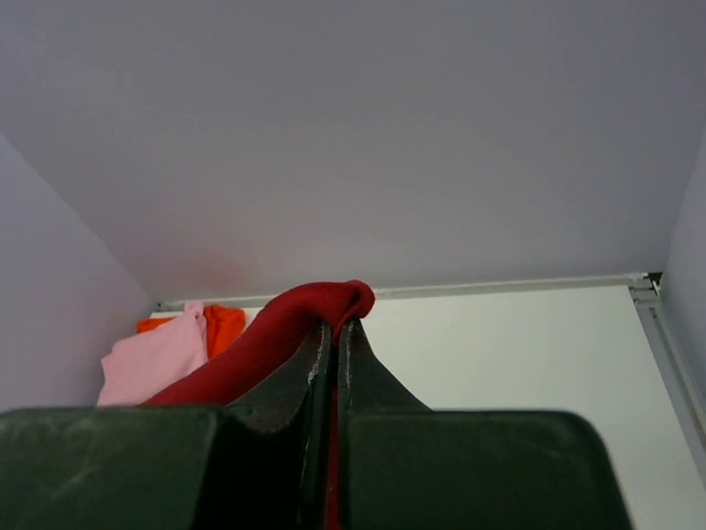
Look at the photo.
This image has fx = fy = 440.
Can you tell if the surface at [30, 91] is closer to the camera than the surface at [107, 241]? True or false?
True.
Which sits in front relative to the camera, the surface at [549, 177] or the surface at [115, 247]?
The surface at [549, 177].
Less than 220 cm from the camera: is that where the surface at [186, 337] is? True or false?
True.
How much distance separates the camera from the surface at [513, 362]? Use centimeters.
Approx. 76.4 cm.
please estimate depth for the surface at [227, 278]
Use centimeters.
Approx. 105.0 cm.
